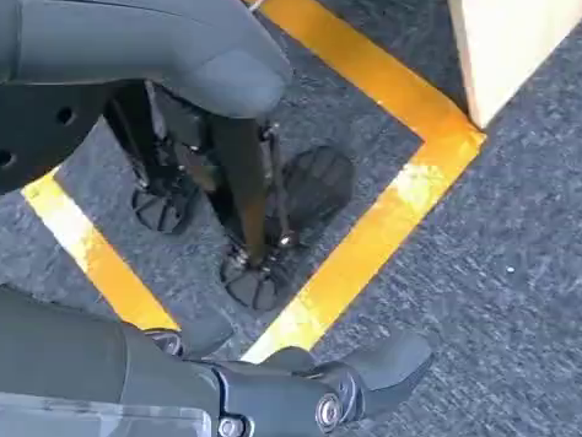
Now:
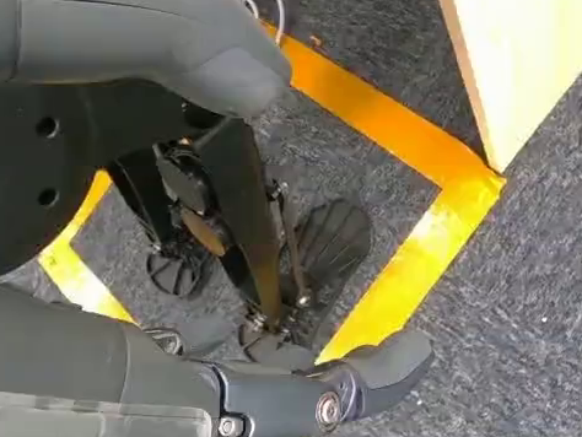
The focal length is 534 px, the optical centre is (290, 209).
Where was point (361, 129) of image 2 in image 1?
[350, 78]
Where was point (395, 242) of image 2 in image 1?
[376, 190]
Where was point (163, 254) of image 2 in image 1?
[149, 191]
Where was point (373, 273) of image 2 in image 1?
[353, 218]
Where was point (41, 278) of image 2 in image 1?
[23, 209]
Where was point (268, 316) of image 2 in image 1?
[251, 254]
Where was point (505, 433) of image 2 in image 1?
[465, 371]
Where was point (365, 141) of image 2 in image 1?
[353, 91]
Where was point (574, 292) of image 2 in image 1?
[540, 245]
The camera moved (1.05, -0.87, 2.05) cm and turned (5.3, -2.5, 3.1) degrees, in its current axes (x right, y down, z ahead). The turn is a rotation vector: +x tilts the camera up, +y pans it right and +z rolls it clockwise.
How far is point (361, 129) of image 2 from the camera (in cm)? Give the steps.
Same point in image 1: (350, 78)
Lens distortion: small
Corrected for the turn = (350, 78) rotated by (-5.3, 2.5, -3.1) degrees = (367, 125)
Shift in x = 367 − 361 = 6 px, too small to triangulate
Depth by eye ≈ 74.3 cm
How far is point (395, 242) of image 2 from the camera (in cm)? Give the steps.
Same point in image 1: (376, 190)
Lens distortion: small
Corrected for the turn = (376, 190) rotated by (-5.3, 2.5, -3.1) degrees = (400, 234)
Shift in y = 234 − 242 = -8 px, too small to triangulate
Depth by eye ≈ 68.0 cm
